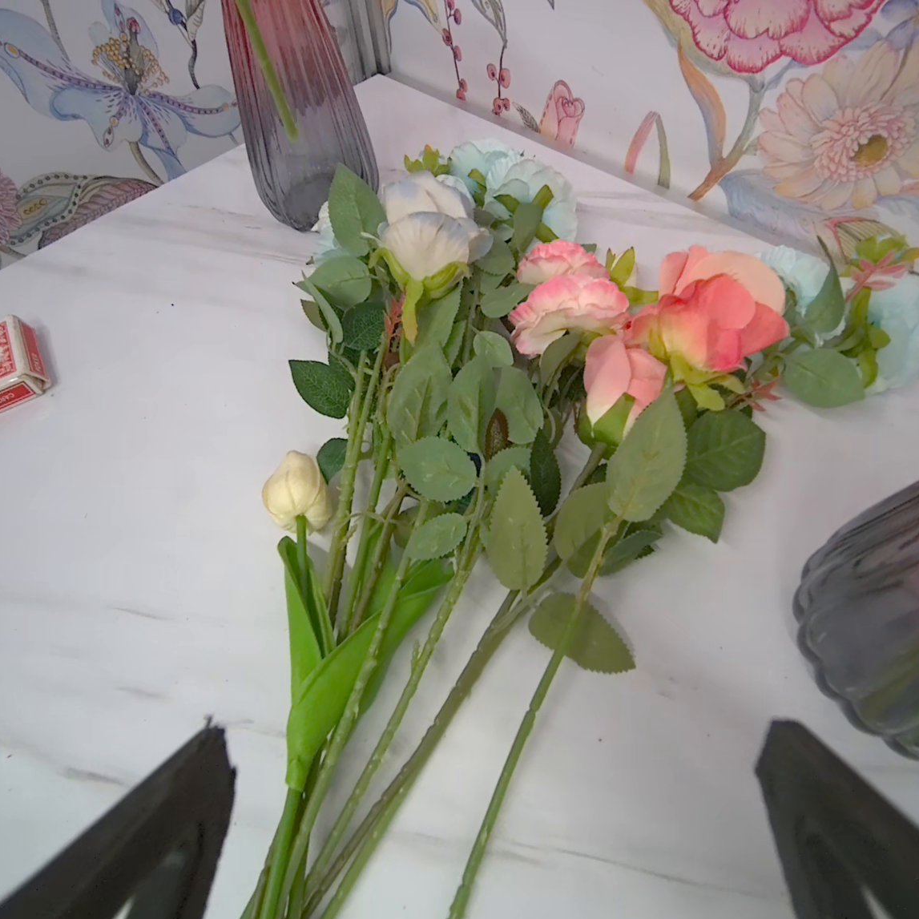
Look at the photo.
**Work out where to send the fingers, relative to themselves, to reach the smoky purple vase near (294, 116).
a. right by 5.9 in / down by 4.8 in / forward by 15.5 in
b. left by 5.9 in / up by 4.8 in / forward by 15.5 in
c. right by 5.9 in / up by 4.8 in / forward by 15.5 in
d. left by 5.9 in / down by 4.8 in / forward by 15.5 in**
b

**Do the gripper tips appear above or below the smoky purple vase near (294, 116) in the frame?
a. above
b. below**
b

